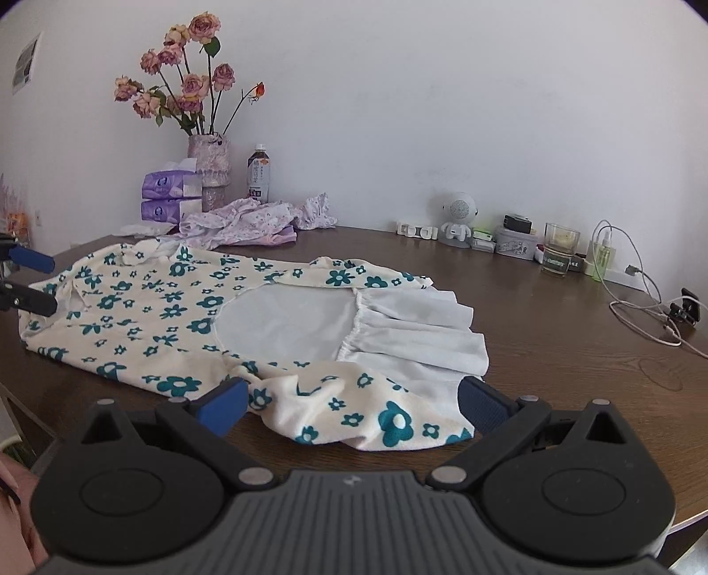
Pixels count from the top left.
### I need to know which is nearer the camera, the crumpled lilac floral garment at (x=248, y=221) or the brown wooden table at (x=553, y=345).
The brown wooden table

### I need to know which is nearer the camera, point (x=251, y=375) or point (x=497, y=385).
Point (x=251, y=375)

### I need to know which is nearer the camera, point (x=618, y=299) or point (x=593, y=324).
Point (x=593, y=324)

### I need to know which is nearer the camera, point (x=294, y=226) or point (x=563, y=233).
Point (x=563, y=233)

